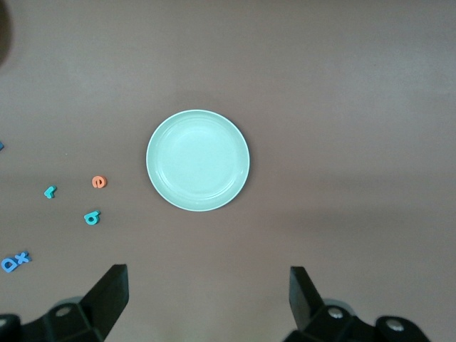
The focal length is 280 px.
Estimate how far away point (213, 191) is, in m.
0.559
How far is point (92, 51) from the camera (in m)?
0.517
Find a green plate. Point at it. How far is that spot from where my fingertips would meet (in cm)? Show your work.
Where the fingertips would meet: at (211, 272), depth ≈ 16.4 cm
Green plate: at (198, 160), depth ≈ 54.9 cm
Ahead = object depth - fingertip depth = 54.9 - 16.4 = 38.5 cm
Right of the fingertips ≈ -5.1 cm
Down from the fingertips ≈ -8.3 cm
Total distance = √(ahead² + right² + down²) = √(38.5² + (-5.1)² + (-8.3)²) = 39.7 cm
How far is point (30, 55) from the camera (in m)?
0.521
